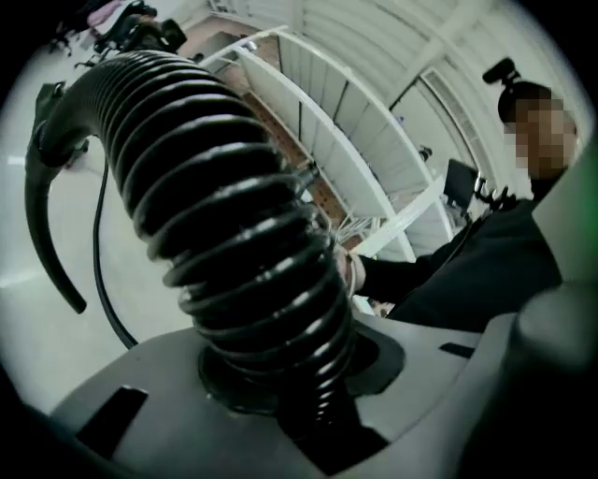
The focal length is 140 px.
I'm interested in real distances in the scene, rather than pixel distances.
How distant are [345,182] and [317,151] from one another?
383 millimetres

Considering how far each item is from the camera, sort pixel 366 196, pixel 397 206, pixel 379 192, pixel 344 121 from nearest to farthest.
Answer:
pixel 379 192, pixel 366 196, pixel 344 121, pixel 397 206

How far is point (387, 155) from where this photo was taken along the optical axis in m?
0.957

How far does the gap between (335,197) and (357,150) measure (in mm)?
553

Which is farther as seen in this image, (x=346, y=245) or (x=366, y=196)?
(x=346, y=245)

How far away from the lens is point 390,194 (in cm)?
124.6

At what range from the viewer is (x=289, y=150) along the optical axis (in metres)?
1.324

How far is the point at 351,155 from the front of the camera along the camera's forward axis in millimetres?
730

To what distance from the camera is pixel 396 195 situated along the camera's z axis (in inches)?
45.85

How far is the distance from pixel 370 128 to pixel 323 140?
44.2 cm

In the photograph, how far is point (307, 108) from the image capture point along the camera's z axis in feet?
2.363

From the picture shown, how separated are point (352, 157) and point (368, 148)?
1.950 feet

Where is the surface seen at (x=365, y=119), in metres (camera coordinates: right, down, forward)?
(0.526, -0.948, 0.862)

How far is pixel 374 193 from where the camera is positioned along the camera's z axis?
2.548 ft

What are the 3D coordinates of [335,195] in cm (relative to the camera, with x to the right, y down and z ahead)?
(35.8, -42.8, 133.2)

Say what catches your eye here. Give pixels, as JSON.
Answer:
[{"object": "ribbed hose", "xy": [234, 216]}]

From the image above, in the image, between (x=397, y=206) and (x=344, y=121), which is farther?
(x=397, y=206)

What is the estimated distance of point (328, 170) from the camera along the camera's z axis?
3.939ft
